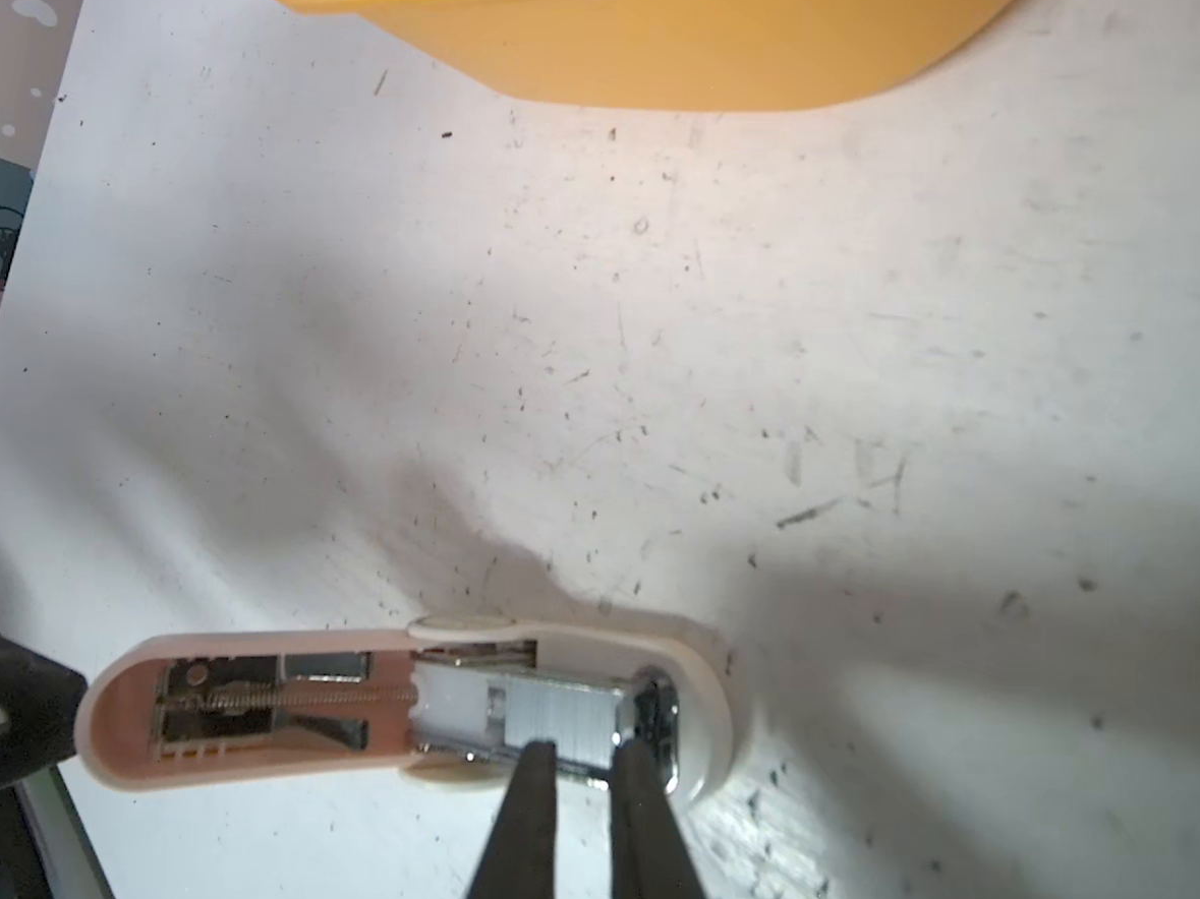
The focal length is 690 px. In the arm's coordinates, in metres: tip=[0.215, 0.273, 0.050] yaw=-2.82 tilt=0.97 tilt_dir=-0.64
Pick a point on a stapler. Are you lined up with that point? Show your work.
Stapler: at (262, 700)
Spot straight below the gripper: (683, 737)
Offset right in the picture ≈ -0.067 m
Offset up in the picture ≈ 0.004 m
Picture right, in the arm's axes = (cos(yaw), sin(yaw)) = (cos(-2.82), sin(-2.82)) = (-0.949, -0.316)
Picture up, in the arm's axes = (-sin(yaw), cos(yaw)) = (0.316, -0.949)
Move = offset right · picture right + offset up · picture up = -0.067 · (-0.949, -0.316) + 0.004 · (0.316, -0.949) = (0.065, 0.017) m
New position = tip + move = (0.215, 0.273) + (0.065, 0.017) = (0.280, 0.290) m
Distance to move = √(0.065² + 0.017²) = 0.067 m
Lined up (within 0.02 m)? 0.067 ≥ 0.02, so no
